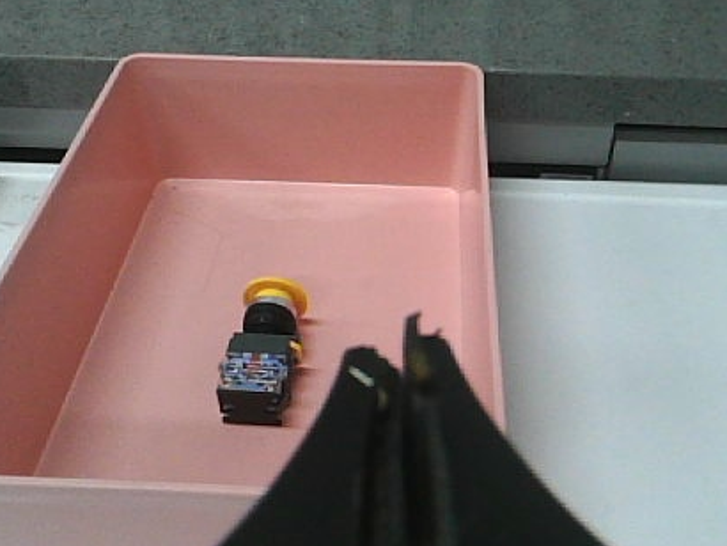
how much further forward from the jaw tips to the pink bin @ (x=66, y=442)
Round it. 28 cm
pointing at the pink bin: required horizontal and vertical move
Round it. left: 17 cm, down: 22 cm
